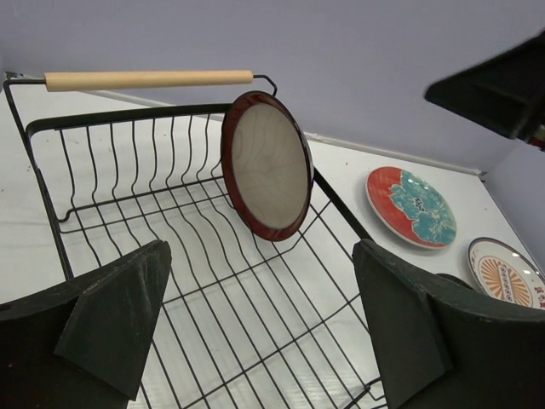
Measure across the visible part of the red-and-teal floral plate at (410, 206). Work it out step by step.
Physical span ≈ 21.2 cm
Edges: (369, 176), (453, 240)
Apparent span = √((453 - 369)² + (240 - 176)²) = 106 px
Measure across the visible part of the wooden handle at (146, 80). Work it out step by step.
Physical span ≈ 23.8 cm
Edges: (46, 82), (252, 79)
Apparent span = √((252 - 46)² + (82 - 79)²) = 206 px
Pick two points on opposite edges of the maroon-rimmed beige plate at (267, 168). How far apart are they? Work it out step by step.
Physical span ≈ 19.9 cm
Edges: (267, 94), (267, 239)
Apparent span = 239 - 94 = 145 px
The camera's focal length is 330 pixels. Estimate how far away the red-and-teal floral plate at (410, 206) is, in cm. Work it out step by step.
Depth = focal length · physical span / apparent span = 330 · 21.2 / 106 = 66.0 cm
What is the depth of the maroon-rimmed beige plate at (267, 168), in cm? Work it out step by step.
Depth = focal length · physical span / apparent span = 330 · 19.9 / 145 = 45.3 cm
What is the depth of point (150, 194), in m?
0.511
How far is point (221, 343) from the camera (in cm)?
40.4
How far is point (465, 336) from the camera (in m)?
0.064
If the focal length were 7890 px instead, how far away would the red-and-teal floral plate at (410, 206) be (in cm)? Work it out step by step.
Depth = focal length · physical span / apparent span = 7890 · 21.2 / 106 = 1578.0 cm
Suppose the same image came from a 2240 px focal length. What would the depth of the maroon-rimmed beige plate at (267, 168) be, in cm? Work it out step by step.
Depth = focal length · physical span / apparent span = 2240 · 19.9 / 145 = 307.4 cm
